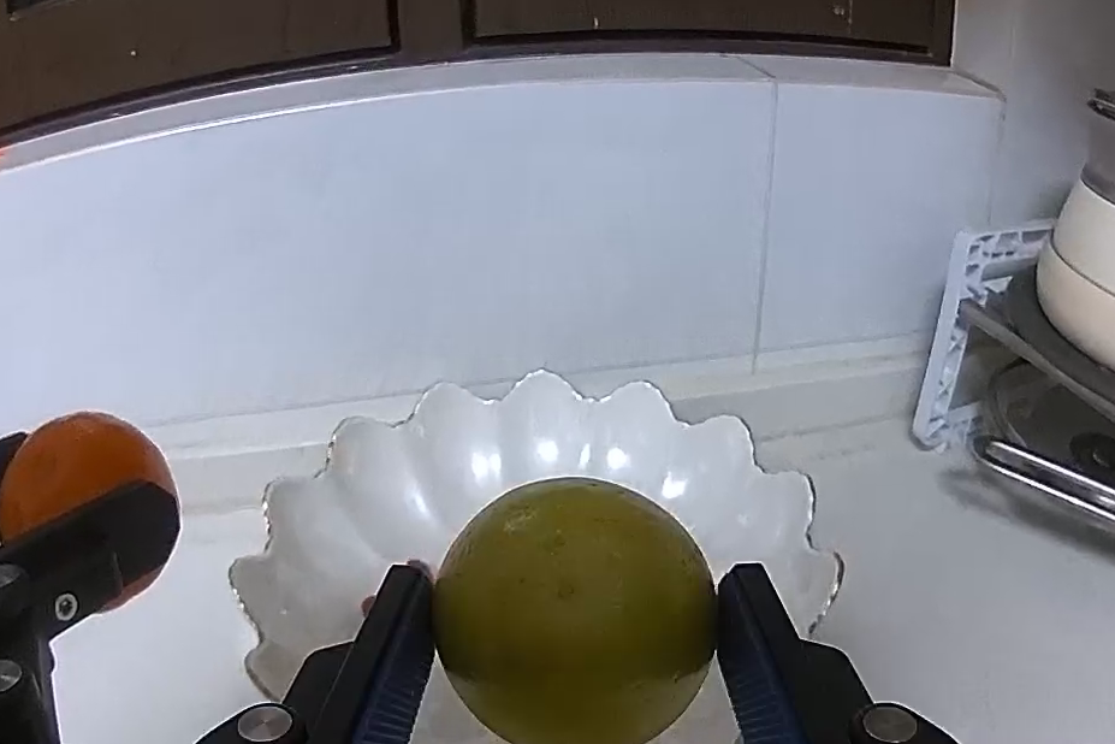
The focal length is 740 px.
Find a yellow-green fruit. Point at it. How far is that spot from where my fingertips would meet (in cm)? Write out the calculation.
Where the fingertips would meet: at (581, 586), depth ≈ 12.9 cm
Yellow-green fruit: at (574, 610), depth ≈ 10.3 cm
Ahead = object depth − fingertip depth = 10.3 − 12.9 = -2.6 cm
Right of the fingertips ≈ -0.1 cm
Down from the fingertips ≈ -0.4 cm
Straight-line distance = √(ahead² + right² + down²) = √((-2.6)² + (-0.1)² + (-0.4)²) = 2.6 cm
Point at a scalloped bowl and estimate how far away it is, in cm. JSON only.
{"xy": [393, 497], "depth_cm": 42.1}
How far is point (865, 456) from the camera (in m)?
0.497
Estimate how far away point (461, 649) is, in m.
0.110
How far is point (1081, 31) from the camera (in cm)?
41.3
